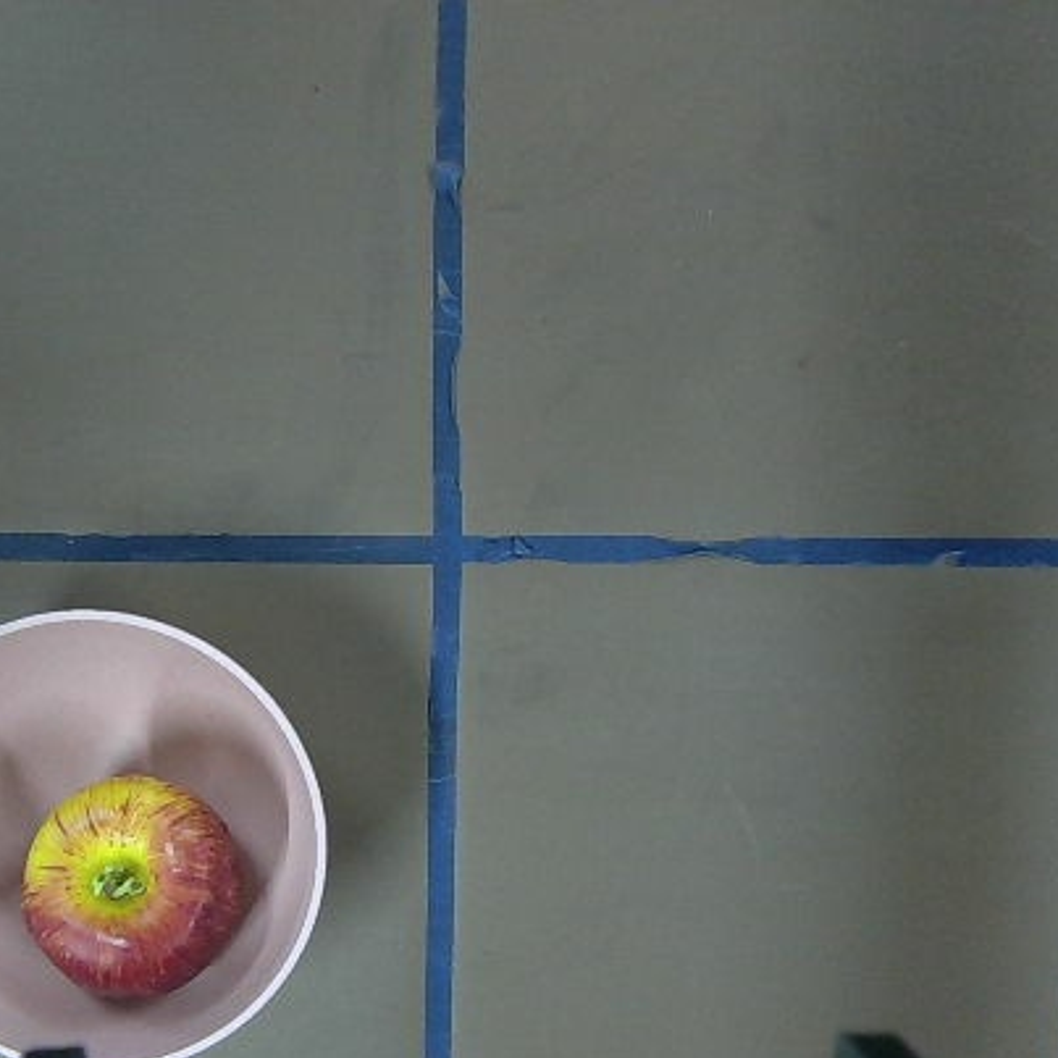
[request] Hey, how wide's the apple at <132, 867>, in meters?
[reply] Around 0.068 m across.
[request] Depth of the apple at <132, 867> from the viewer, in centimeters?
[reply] It's roughly 38.9 cm from the lens.
